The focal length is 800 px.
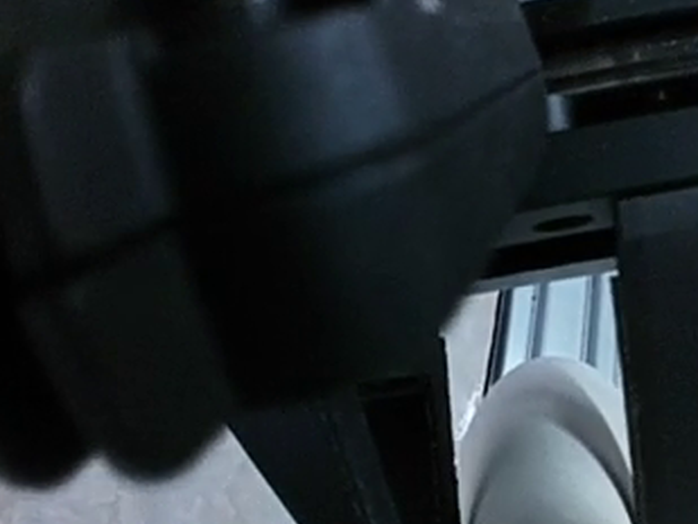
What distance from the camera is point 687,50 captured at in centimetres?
8.6

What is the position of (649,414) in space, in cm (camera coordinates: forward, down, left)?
(8.6, 1.8, -3.4)

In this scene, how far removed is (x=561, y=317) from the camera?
1.301 feet

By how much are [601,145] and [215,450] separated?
27.5 cm

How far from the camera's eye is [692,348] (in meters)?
0.08

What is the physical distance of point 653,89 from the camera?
0.289 ft

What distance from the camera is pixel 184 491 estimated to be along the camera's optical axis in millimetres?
319

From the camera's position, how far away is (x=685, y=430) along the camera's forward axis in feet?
0.28

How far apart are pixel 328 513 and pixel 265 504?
0.23 metres

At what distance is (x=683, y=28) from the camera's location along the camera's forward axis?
0.281 feet

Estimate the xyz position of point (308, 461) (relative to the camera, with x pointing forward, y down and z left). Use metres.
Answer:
(0.104, 0.026, 0.006)

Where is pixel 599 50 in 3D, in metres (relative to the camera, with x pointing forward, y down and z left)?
(0.088, -0.025, -0.029)

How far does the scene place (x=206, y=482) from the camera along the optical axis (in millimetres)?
323

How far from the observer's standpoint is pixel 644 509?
0.294 ft
